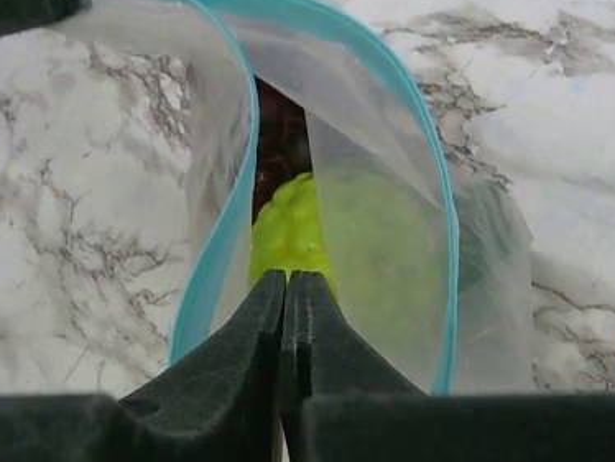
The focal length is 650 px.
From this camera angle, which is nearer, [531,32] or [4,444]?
[4,444]

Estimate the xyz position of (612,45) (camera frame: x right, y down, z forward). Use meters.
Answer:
(0.173, -0.106, 0.358)

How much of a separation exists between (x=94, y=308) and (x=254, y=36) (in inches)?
11.82

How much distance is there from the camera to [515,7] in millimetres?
391

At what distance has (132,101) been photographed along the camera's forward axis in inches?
18.94

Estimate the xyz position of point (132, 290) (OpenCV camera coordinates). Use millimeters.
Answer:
(-112, 38, 418)

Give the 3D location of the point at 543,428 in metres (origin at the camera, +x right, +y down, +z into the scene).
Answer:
(0.012, 0.010, 0.034)

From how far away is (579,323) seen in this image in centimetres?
31.3

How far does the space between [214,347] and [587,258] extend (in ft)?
0.896

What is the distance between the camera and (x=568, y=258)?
32.6 centimetres

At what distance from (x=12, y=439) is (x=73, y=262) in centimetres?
43.6

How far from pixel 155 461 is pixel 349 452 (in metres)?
0.012

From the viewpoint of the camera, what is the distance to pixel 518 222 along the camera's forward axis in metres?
0.333

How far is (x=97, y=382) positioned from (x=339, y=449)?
400 millimetres

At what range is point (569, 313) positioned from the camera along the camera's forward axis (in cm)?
31.7

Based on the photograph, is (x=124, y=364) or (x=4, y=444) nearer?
(x=4, y=444)

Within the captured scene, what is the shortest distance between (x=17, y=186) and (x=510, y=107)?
36.2 centimetres

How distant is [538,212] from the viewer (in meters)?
0.340

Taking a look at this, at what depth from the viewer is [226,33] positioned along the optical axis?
15.8 centimetres

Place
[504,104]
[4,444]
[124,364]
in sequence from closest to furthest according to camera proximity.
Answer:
[4,444], [504,104], [124,364]

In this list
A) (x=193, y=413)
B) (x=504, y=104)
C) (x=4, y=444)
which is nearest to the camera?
(x=4, y=444)

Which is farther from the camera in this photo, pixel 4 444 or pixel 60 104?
pixel 60 104

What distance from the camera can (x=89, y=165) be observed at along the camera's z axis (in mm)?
474
